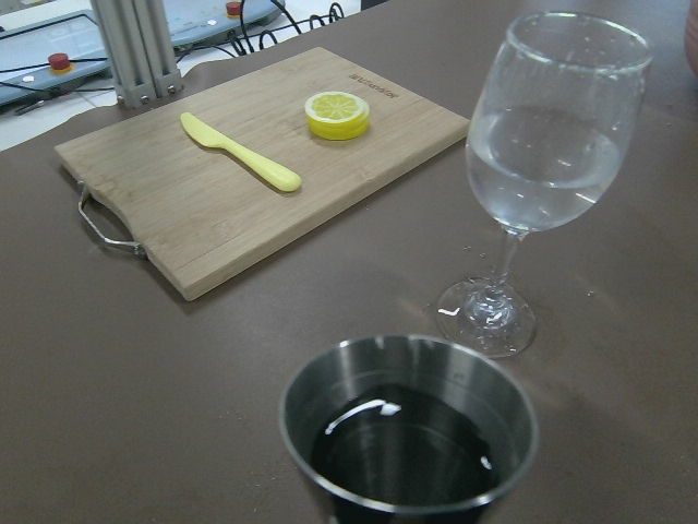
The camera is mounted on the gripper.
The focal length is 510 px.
Who's farther from the camera here, point (449, 428) or point (652, 343)?
=> point (652, 343)
Tell me how far into the scene point (576, 45) sits, measured from the camera. In m, please. Round it.
=> 0.25
What's the distance to point (411, 404) from the camera position? In m, please. Round it.
=> 0.25
